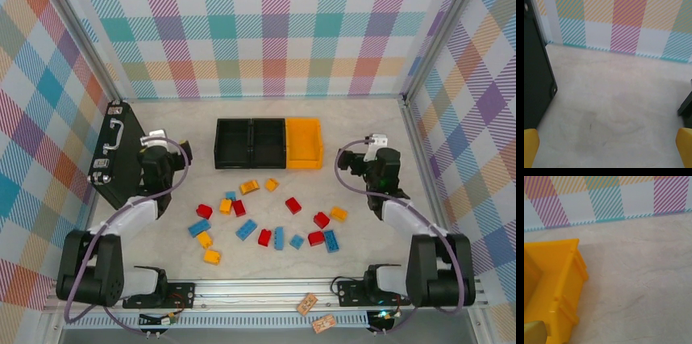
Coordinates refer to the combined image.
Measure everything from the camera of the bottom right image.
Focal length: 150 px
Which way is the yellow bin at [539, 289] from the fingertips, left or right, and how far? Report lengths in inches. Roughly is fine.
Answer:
Left 6 in
